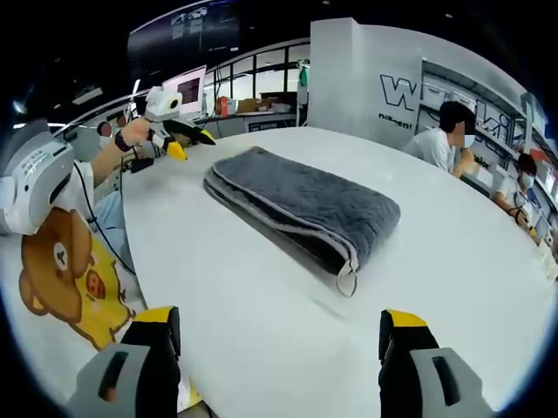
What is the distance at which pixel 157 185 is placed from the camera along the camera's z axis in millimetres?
387

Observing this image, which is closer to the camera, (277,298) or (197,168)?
(277,298)

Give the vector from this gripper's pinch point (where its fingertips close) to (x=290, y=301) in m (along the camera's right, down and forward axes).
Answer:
(-0.001, 0.022, 0.043)

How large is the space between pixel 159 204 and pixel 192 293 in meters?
0.237

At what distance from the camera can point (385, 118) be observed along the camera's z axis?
6.300ft

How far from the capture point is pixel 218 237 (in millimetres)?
244

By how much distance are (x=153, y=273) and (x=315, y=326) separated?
198 millimetres

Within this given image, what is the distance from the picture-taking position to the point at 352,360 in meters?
0.118

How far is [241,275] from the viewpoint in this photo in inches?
7.68

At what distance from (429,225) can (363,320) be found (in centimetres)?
25.9

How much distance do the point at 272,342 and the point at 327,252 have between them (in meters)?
0.107

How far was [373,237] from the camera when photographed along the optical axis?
184 millimetres

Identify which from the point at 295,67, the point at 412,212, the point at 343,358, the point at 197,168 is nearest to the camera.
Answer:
the point at 343,358

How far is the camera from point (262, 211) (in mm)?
247

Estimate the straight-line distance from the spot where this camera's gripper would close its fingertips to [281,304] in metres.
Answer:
0.048

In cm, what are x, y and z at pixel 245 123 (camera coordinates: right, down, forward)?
(-43.6, -125.2, 202.2)

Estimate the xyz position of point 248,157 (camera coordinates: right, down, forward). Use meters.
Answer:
(-0.071, -0.147, 0.384)

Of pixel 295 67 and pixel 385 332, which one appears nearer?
pixel 385 332

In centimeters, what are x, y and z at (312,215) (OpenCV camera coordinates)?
(4.0, -1.0, 22.4)

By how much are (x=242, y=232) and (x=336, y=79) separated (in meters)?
2.804

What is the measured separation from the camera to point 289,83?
3000 mm

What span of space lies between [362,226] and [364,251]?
0.135 ft

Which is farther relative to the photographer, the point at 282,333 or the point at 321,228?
the point at 321,228

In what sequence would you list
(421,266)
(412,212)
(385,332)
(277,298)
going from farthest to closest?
1. (412,212)
2. (421,266)
3. (277,298)
4. (385,332)

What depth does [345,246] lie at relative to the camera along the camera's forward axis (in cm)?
16.9

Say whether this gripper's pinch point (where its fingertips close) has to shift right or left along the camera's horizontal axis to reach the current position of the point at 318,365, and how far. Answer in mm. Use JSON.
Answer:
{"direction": "right", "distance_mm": 21}

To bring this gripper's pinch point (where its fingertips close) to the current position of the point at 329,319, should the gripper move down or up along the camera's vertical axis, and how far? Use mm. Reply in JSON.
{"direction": "down", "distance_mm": 36}
